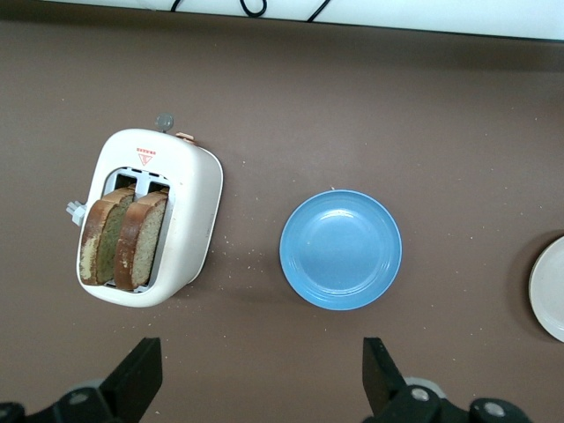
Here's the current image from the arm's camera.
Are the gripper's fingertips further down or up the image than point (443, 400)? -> The gripper's fingertips are further up in the image.
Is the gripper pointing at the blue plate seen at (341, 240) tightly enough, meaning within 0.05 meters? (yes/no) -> No
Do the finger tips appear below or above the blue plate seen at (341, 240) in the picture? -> In the picture, the finger tips are below the blue plate seen at (341, 240).
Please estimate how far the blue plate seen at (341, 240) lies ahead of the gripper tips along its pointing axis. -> The blue plate seen at (341, 240) is 409 millimeters ahead.
